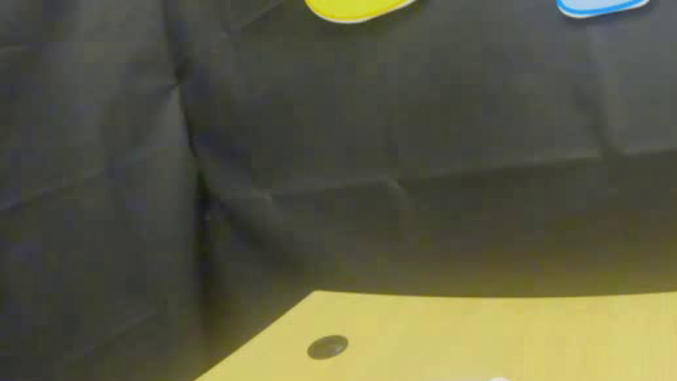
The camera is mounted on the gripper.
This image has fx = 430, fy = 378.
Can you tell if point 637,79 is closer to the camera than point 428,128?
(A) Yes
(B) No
(A)
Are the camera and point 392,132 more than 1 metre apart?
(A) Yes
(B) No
(B)
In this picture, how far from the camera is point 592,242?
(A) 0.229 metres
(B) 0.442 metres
(B)
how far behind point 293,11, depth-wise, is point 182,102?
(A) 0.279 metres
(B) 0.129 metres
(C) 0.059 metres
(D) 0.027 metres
(A)
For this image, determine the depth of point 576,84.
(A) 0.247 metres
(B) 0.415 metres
(B)
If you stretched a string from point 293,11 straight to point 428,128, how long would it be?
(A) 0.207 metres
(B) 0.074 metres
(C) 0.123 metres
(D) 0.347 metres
(D)
